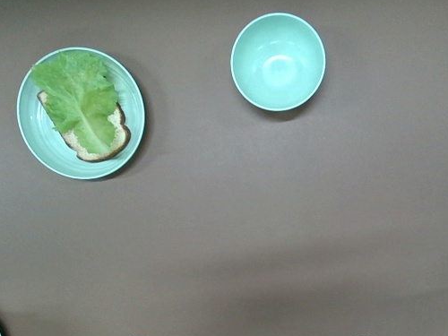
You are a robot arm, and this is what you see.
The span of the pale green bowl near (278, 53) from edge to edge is 133 mm.
